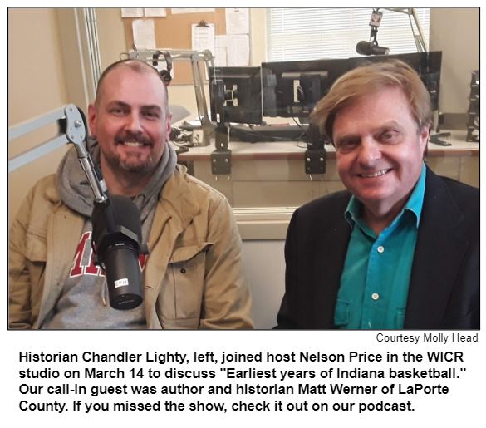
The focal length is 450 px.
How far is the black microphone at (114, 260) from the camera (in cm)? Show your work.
Edge pixels: (115, 195), (118, 310)
Actual span across the line of sight: about 17.6 cm
Span in pixels = sqrt((118 - 115)^2 + (310 - 195)^2) = 115 px
Depth = focal length * actual span / span in pixels = 450 * 17.6 / 115 = 68.9 cm
